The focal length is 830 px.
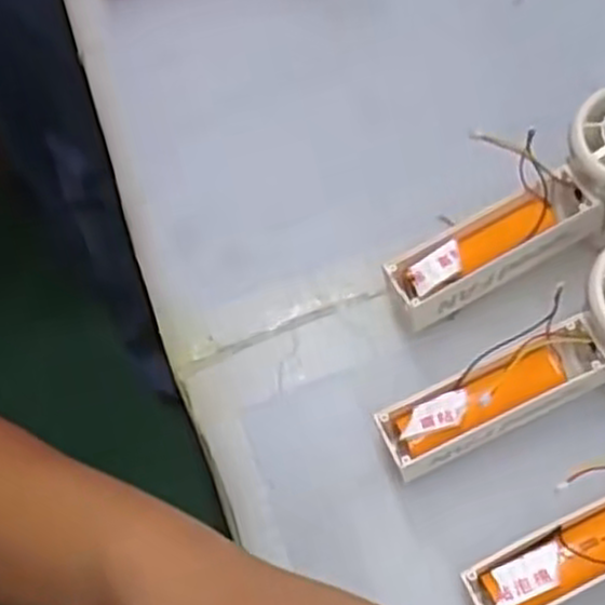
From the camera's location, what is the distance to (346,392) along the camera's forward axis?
0.368m

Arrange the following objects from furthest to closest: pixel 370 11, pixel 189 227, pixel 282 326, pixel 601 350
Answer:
pixel 370 11 → pixel 189 227 → pixel 282 326 → pixel 601 350

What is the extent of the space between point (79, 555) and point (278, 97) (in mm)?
259

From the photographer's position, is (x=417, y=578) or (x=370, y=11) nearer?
(x=417, y=578)

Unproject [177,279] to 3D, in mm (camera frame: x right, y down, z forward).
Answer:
(-59, -10, 414)

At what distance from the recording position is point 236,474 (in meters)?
0.357

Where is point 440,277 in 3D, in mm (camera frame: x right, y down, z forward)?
(60, -11, 359)

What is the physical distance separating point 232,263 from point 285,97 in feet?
0.325

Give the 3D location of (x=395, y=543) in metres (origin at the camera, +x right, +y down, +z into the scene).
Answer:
(0.039, 0.101, 0.336)

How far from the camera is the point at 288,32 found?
0.467 metres

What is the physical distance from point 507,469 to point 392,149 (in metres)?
0.181

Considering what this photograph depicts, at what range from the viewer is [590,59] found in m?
0.458

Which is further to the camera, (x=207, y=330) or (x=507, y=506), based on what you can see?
(x=207, y=330)

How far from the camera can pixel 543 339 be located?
327 millimetres

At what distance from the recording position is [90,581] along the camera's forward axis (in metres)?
0.282

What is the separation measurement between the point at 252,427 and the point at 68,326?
96.0 cm

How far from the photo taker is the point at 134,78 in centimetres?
47.7

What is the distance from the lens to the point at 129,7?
0.500 metres

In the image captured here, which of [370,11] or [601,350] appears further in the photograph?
[370,11]

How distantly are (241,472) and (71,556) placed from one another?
87 millimetres

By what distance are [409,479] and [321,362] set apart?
0.229ft

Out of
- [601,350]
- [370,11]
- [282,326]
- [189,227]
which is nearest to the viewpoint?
[601,350]

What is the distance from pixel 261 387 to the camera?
1.222ft
